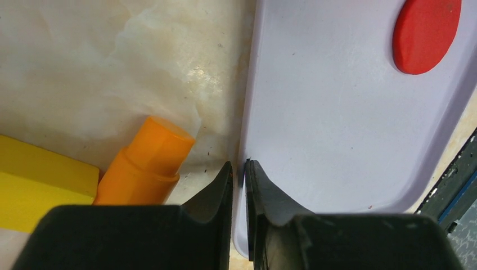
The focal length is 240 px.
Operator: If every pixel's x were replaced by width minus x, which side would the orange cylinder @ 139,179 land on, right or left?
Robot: right
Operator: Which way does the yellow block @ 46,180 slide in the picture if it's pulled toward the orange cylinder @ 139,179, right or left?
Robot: right
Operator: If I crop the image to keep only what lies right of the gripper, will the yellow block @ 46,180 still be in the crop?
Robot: no
